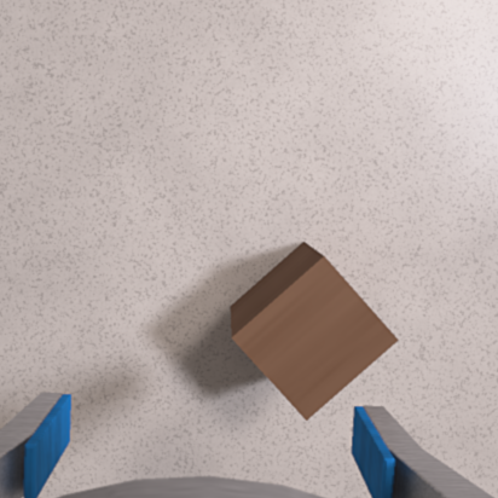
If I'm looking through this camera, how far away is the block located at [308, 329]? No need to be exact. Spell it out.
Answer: Eighteen centimetres
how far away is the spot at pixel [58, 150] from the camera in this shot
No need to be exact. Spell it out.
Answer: Twenty-two centimetres
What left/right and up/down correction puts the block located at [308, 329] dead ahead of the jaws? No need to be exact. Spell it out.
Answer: Right: three centimetres, up: one centimetre
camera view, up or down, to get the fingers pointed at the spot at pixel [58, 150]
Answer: Up
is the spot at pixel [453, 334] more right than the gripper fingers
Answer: Yep
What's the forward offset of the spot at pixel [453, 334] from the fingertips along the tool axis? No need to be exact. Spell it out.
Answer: Nine centimetres
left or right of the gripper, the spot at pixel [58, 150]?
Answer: Left
